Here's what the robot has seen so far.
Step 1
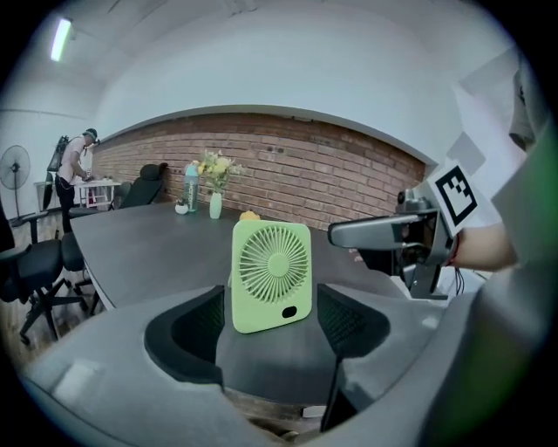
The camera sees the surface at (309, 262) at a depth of 221 millimeters.
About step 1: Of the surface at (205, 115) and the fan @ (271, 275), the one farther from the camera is the surface at (205, 115).
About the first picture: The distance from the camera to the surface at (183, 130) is 843 millimeters.
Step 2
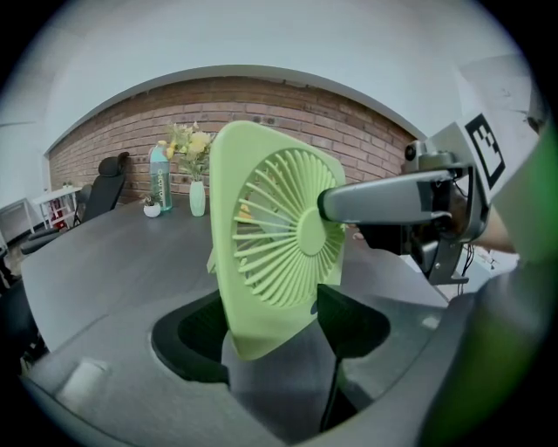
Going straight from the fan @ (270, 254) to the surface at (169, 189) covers 592 millimeters.
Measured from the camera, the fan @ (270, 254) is 79 millimeters away.
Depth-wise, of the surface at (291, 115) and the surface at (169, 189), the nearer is the surface at (169, 189).
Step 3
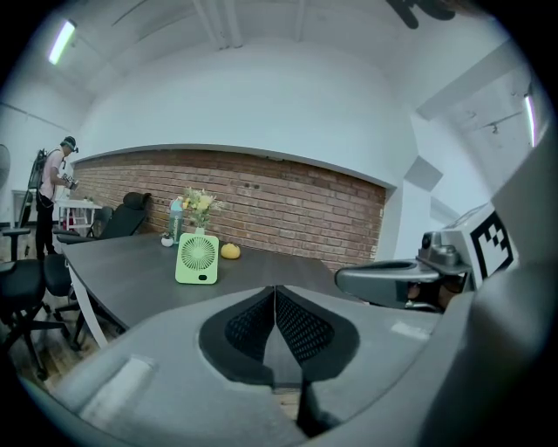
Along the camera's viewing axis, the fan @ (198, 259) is 390 millimeters out.
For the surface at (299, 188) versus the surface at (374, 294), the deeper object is the surface at (299, 188).
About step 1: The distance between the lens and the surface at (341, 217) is 810 millimeters.
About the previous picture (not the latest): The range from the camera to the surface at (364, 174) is 696 millimeters.
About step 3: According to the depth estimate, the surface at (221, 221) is 937 millimeters from the camera.
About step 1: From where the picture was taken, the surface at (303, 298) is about 203 millimeters away.
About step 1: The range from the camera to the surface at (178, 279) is 212 millimeters.
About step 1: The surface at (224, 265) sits 298 millimeters from the camera.
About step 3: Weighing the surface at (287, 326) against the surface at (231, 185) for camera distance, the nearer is the surface at (287, 326).
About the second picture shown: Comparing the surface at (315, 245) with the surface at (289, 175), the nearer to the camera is the surface at (289, 175).
